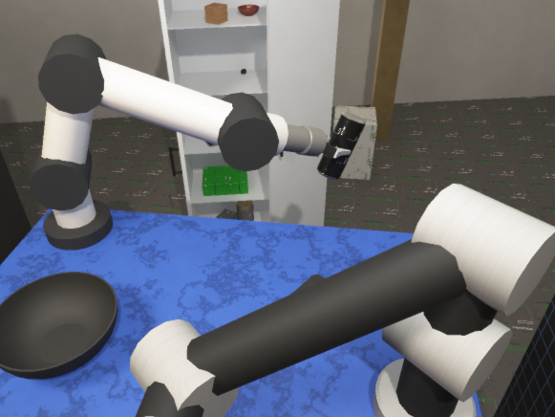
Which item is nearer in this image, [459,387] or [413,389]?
[459,387]

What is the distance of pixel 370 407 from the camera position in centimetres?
62.9

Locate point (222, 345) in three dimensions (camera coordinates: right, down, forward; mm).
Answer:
(-61, 152, 514)

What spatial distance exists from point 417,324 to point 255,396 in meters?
0.259

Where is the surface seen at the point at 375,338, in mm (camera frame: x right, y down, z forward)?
(150, 197, 720)

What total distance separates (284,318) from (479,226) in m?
0.212

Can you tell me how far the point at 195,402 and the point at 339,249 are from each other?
0.450 m

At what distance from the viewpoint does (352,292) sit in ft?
1.558

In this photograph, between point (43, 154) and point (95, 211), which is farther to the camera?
point (95, 211)

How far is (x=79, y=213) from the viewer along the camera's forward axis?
867 millimetres

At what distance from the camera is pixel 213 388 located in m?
0.519

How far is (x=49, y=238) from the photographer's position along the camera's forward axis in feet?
2.870

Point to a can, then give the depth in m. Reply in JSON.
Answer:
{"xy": [343, 141], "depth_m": 0.941}

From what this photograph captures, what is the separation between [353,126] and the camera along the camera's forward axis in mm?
929

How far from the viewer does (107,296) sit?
729 mm

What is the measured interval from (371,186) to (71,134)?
6.690 feet

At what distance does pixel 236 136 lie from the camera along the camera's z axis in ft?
2.428

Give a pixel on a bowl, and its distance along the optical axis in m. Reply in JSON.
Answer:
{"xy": [52, 325], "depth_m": 0.727}
